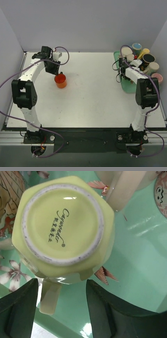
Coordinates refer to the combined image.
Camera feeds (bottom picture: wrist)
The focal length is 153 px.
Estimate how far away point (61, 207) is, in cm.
9.0
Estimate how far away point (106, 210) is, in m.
0.090
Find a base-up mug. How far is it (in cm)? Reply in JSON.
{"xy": [62, 225], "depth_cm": 9.1}
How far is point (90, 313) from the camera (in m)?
0.132
